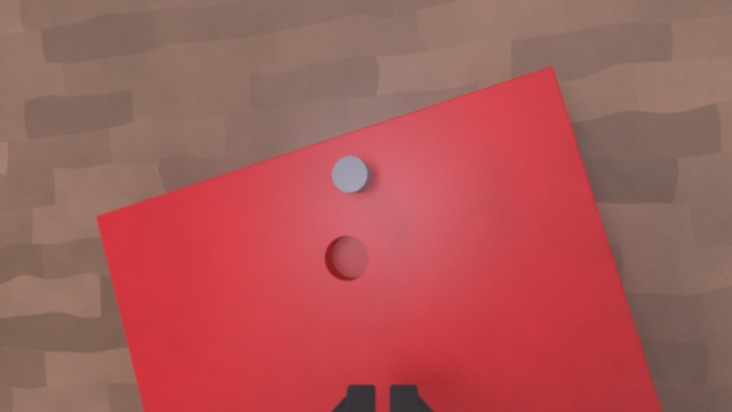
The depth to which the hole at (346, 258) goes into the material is 0.010 m.
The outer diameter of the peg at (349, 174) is 0.012 m.
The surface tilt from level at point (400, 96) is 0°.
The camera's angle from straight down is 11°.
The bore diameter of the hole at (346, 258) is 0.015 m.
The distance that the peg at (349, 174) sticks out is 0.010 m.
